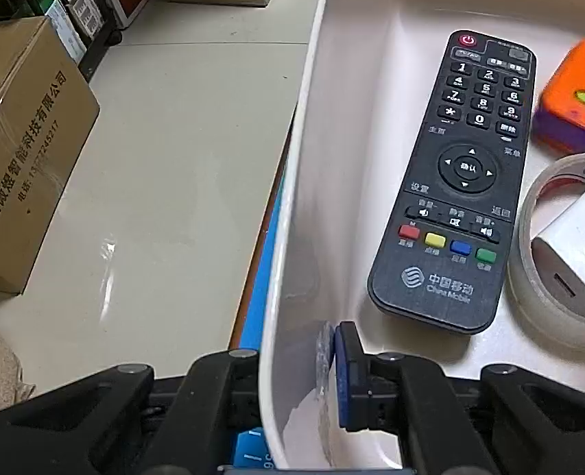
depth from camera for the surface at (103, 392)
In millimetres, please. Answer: 81 millimetres, roughly.
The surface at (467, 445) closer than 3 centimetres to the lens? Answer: No
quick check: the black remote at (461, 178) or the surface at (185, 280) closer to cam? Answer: The black remote at (461, 178), by the look of it.
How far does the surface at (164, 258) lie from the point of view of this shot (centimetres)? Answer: It's 74.5 centimetres away.
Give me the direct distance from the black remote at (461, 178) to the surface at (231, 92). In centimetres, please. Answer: roughly 73.3 centimetres
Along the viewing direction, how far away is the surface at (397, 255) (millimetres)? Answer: Roughly 189 millimetres.
